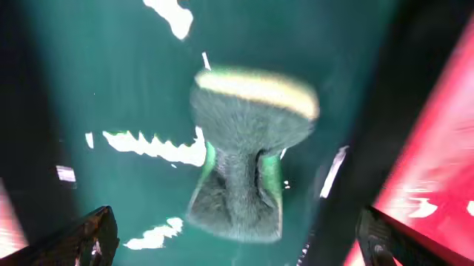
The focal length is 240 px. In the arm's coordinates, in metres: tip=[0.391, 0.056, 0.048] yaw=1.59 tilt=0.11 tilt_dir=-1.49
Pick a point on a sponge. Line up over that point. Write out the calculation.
Sponge: at (252, 140)
Going straight down, the gripper lands at: (240, 182)
Offset right in the image ≈ 0.004 m
Offset up in the image ≈ 0.024 m
Image right, in the arm's axes = (cos(yaw), sin(yaw)) = (cos(1.59), sin(1.59)) = (-0.019, 1.000)
Image up, in the arm's axes = (-sin(yaw), cos(yaw)) = (-1.000, -0.019)
Move = offset right * image right + offset up * image up = 0.004 * (-0.019, 1.000) + 0.024 * (-1.000, -0.019) = (-0.024, 0.004) m
New position = tip + move = (0.391, 0.056) + (-0.024, 0.004) = (0.367, 0.060) m
Length of the move = sqrt((-0.024)^2 + 0.004^2) = 0.024 m
Lined up before the move (within 0.02 m)? 0.024 >= 0.02, so no
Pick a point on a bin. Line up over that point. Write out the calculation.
Bin: at (112, 81)
Going straight down, the gripper lands at: (240, 182)
Offset right in the image ≈ -0.072 m
Offset up in the image ≈ 0.039 m
Image right, in the arm's axes = (cos(yaw), sin(yaw)) = (cos(1.59), sin(1.59)) = (-0.019, 1.000)
Image up, in the arm's axes = (-sin(yaw), cos(yaw)) = (-1.000, -0.019)
Move = offset right * image right + offset up * image up = -0.072 * (-0.019, 1.000) + 0.039 * (-1.000, -0.019) = (-0.038, -0.073) m
New position = tip + move = (0.391, 0.056) + (-0.038, -0.073) = (0.353, -0.017) m
Length of the move = sqrt((-0.038)^2 + (-0.073)^2) = 0.082 m
Lined up before the move (within 0.02 m)? 0.082 >= 0.02, so no
